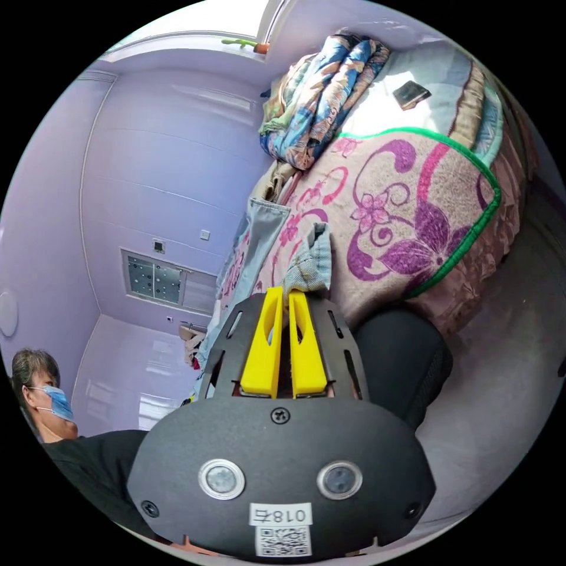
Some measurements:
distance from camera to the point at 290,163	533 millimetres
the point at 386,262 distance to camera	209 millimetres
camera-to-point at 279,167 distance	641 millimetres
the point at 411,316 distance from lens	193 millimetres
